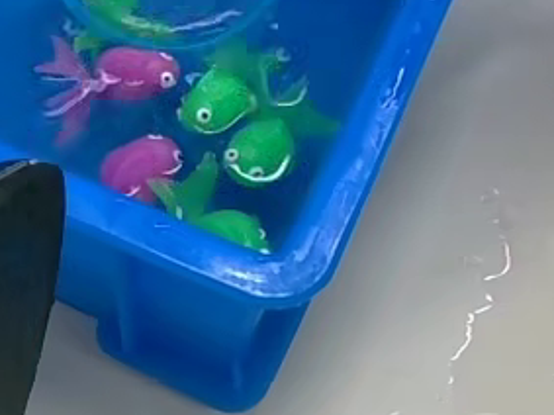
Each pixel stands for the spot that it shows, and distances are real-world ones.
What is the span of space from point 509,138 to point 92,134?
0.469 feet

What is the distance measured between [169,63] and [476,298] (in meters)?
0.115

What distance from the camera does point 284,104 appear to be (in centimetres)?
23.4

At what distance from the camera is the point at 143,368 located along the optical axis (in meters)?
0.201

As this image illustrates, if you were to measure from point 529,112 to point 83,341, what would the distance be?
176mm

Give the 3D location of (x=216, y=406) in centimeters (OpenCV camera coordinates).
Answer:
(-1.6, 5.2, 20.0)

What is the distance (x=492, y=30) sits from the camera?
0.978 ft

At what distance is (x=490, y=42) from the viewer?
294 millimetres

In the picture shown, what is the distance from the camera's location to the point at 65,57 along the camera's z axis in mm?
227

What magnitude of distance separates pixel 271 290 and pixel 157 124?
98 mm

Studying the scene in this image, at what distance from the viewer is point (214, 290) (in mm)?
147

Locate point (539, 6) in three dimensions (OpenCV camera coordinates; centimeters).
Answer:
(10.6, -8.1, 31.2)

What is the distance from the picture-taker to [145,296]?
0.560ft

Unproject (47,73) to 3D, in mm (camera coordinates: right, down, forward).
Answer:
(-67, -39, 226)

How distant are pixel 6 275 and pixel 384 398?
15.7 cm

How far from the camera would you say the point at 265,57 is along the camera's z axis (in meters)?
0.238

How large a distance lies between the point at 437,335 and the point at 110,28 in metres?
0.129

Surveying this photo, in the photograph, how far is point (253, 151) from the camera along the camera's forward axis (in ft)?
0.718
